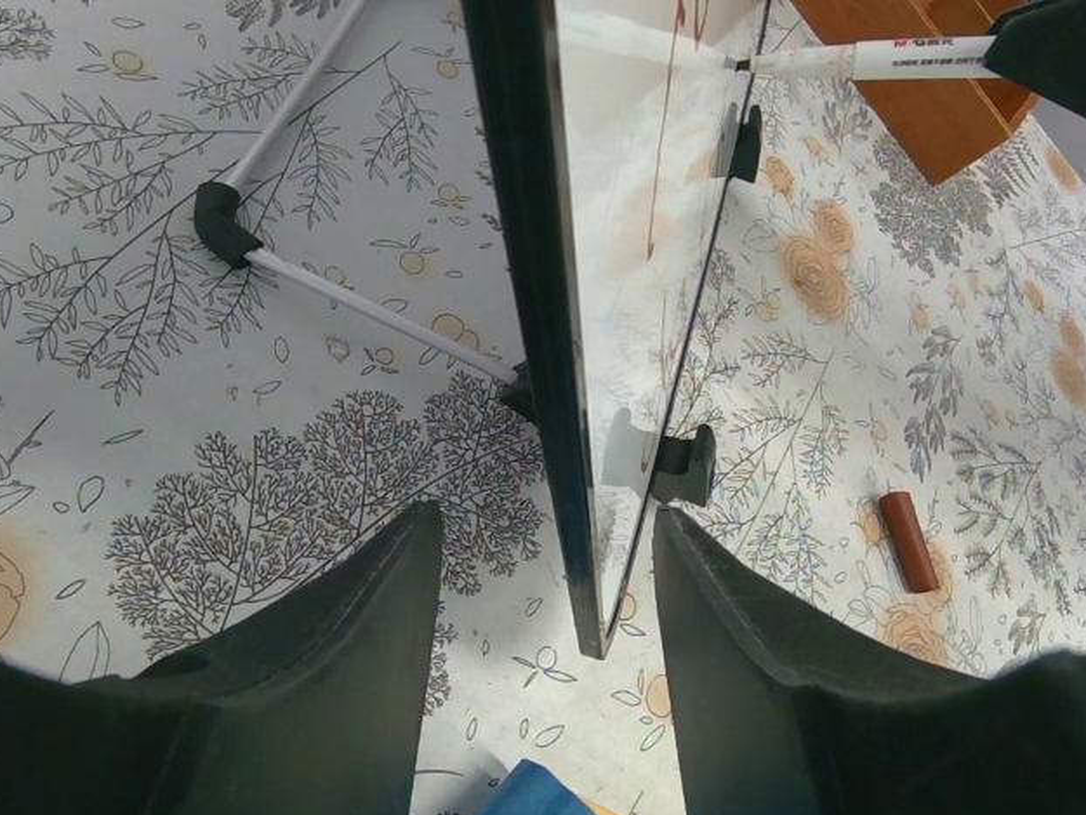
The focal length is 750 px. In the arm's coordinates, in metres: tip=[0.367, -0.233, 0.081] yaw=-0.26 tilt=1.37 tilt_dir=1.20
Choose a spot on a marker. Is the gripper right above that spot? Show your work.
Marker: at (881, 58)
Where the gripper would land: (550, 518)
Offset right in the picture ~ 0.077 m
Offset up in the picture ~ 0.133 m
Picture right, in the arm's axes = (cos(yaw), sin(yaw)) = (cos(-0.26), sin(-0.26)) = (0.966, -0.257)
Picture up, in the arm's axes = (-sin(yaw), cos(yaw)) = (0.257, 0.966)
Move = offset right * picture right + offset up * picture up = 0.077 * (0.966, -0.257) + 0.133 * (0.257, 0.966) = (0.109, 0.109) m
New position = tip + move = (0.367, -0.233) + (0.109, 0.109) = (0.476, -0.124) m
Distance to move = sqrt(0.109**2 + 0.109**2) = 0.154 m
Lined up (within 0.02 m)? 0.154 >= 0.02, so no
